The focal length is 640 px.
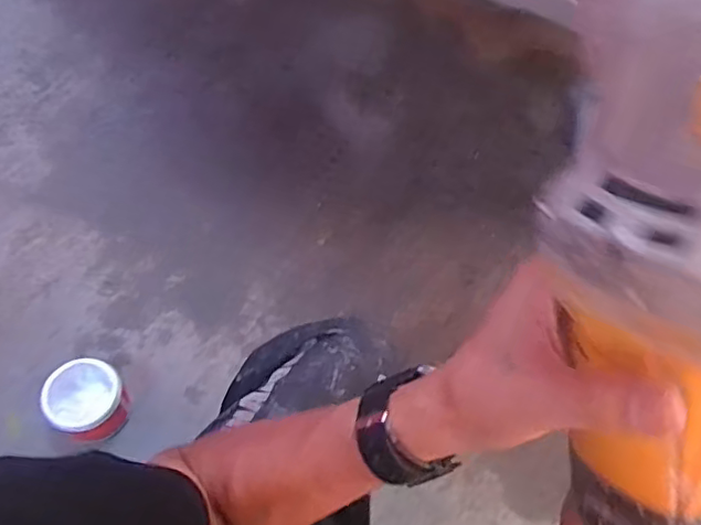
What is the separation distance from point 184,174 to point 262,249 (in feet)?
0.747

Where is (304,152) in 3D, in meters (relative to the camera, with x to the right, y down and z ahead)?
(-0.090, -0.211, 1.228)

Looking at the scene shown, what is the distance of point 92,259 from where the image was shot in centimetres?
108.5

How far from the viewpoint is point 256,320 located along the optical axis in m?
1.038

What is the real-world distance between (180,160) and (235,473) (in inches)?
36.57

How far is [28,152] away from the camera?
46.59 inches

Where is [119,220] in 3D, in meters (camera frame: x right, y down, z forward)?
(-0.410, -0.075, 1.125)

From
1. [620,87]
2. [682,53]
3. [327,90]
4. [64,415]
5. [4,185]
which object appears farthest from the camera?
[327,90]

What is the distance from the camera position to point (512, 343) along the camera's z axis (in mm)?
285

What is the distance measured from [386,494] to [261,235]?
0.489 m

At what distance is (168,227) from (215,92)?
319mm

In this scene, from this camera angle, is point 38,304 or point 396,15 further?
point 396,15

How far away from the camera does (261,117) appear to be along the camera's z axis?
125.7 cm

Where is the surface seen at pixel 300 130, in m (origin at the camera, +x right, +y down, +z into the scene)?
(-0.098, -0.259, 1.254)

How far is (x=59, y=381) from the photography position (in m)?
0.906

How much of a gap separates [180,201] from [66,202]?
0.198 m

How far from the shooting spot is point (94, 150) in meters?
1.185

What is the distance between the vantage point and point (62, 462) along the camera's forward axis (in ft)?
1.243

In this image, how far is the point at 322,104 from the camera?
4.233 ft

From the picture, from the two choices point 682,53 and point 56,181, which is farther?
point 56,181

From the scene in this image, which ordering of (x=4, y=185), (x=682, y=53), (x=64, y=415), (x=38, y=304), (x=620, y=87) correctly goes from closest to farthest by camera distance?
1. (x=682, y=53)
2. (x=620, y=87)
3. (x=64, y=415)
4. (x=38, y=304)
5. (x=4, y=185)

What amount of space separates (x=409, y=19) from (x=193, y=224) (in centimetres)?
63.3

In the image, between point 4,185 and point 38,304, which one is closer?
point 38,304
